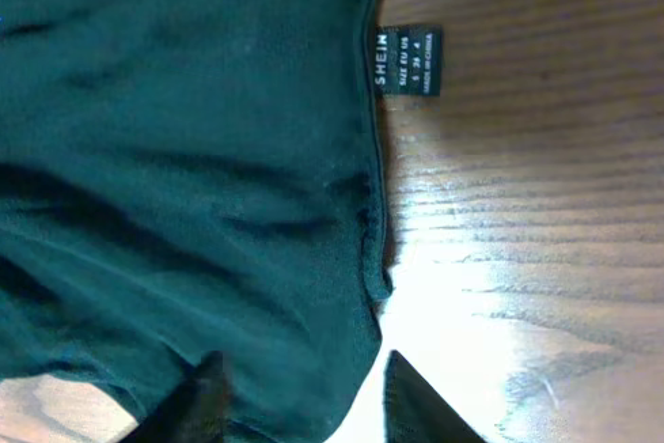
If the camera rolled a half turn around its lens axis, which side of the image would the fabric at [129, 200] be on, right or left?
right

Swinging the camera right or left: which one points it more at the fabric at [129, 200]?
left

